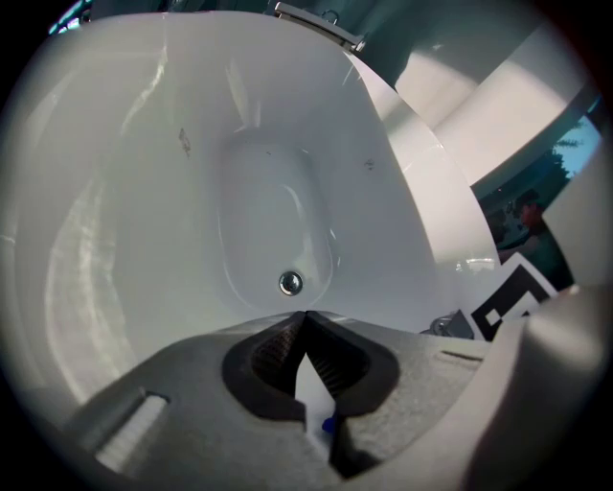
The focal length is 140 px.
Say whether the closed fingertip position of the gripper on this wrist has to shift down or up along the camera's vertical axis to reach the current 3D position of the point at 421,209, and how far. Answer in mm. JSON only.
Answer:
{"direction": "up", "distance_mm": 139}

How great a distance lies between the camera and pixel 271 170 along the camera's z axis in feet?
1.719

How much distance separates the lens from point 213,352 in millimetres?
47

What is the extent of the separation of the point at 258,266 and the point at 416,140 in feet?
1.861

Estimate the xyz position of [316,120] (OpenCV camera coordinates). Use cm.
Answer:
(4.0, -51.9, 49.7)

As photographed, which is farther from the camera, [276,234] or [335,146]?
[335,146]

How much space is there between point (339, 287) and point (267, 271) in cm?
22.1

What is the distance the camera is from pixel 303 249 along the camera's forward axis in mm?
446

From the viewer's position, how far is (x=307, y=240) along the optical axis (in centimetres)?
46.5

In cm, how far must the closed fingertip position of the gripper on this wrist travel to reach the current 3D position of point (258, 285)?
28.3

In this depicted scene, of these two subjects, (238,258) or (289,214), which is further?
(289,214)

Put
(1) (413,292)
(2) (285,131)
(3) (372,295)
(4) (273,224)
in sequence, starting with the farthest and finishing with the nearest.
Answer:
(2) (285,131) → (4) (273,224) → (3) (372,295) → (1) (413,292)

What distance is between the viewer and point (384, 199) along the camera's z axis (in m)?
0.377

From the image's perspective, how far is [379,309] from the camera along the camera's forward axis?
34.9 cm

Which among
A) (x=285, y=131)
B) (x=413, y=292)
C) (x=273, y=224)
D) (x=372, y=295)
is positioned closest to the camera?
(x=413, y=292)

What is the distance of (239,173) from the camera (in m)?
0.462

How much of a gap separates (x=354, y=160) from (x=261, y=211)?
1.207 ft

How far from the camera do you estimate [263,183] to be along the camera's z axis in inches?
19.14

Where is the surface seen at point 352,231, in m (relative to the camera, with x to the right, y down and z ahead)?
(0.146, -0.039, 0.446)

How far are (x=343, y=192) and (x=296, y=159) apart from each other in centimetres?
28.9

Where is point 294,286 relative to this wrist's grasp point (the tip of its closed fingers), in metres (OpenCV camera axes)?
(-0.043, 0.065, 0.285)

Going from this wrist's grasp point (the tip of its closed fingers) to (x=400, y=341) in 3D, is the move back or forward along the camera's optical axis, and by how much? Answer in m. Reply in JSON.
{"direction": "back", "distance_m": 0.055}

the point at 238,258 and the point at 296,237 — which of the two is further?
the point at 296,237

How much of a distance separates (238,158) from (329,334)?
0.627 m

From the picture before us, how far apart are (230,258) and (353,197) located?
417 millimetres

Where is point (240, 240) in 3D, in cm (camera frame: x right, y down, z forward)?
(-18.3, -1.0, 38.0)

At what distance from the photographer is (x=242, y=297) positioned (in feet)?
1.051
